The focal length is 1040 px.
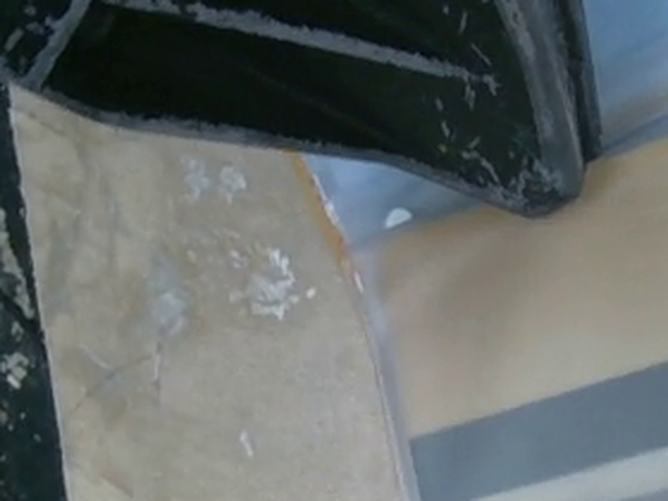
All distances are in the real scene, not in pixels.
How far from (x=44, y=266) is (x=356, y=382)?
7.1cm

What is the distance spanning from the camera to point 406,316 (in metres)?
0.178

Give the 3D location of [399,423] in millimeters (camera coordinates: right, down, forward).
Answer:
(11, 30, 178)

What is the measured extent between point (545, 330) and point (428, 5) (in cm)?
6.1

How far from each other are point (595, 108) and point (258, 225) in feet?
0.236

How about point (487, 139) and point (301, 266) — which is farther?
point (301, 266)

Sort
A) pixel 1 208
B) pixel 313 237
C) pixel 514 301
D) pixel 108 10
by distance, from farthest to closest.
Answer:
pixel 1 208, pixel 313 237, pixel 514 301, pixel 108 10

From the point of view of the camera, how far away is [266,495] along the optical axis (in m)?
0.201

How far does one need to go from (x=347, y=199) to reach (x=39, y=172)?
71 mm

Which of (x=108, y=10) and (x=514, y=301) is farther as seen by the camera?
(x=514, y=301)

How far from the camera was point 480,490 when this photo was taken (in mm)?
166

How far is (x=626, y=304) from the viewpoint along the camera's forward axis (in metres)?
0.160

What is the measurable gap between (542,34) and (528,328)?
54mm

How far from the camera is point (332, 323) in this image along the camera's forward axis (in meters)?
0.195

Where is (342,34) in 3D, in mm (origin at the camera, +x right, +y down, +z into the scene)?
(2, -26, 131)

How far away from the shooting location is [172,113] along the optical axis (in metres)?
0.139

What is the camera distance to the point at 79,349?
0.719ft

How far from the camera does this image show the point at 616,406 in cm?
15.8

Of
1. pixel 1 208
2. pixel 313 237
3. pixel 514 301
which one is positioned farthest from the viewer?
pixel 1 208

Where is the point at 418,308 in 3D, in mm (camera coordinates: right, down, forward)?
(15, 10, 177)

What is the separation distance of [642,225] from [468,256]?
0.030 metres

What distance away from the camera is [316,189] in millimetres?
196
